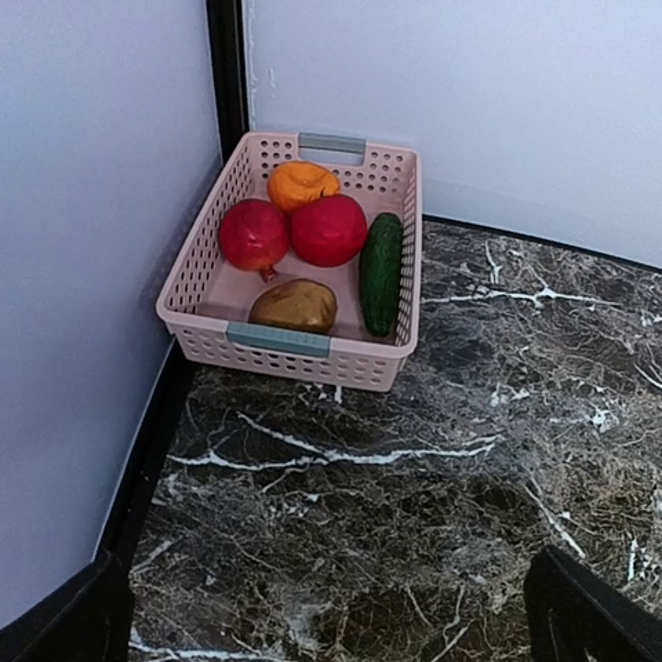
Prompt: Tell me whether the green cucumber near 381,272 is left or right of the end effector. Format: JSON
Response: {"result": "right"}

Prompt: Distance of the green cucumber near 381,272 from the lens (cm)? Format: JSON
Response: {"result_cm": 45.5}

